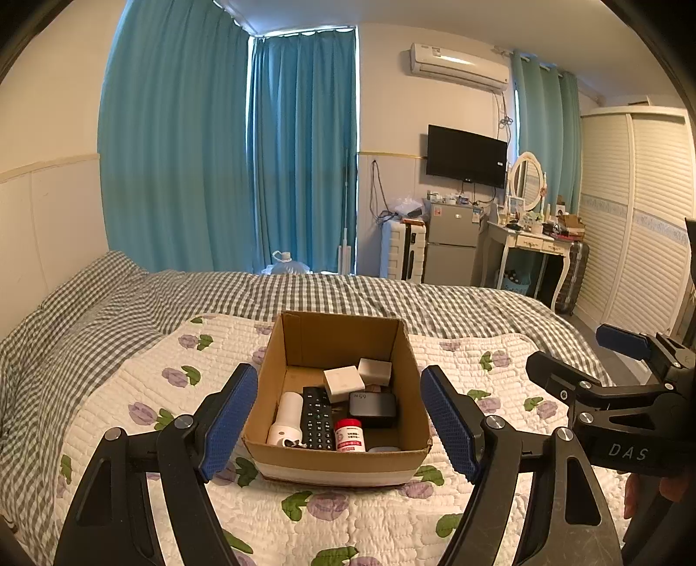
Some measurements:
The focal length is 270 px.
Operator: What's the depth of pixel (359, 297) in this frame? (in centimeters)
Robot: Approximately 60.6 centimeters
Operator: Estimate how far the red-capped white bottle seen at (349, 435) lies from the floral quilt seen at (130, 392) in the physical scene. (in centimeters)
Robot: Approximately 31.4 centimeters
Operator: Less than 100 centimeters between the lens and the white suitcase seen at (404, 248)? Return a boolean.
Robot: False
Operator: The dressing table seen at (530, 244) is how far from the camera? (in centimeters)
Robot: Approximately 160.8 centimeters
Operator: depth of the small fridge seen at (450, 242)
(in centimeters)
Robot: Approximately 180.1 centimeters
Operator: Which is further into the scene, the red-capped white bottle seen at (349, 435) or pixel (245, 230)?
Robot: Pixel (245, 230)
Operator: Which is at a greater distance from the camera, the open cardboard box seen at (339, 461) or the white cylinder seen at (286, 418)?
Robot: The white cylinder
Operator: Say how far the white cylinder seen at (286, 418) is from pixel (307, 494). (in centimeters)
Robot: Approximately 10.1 centimeters
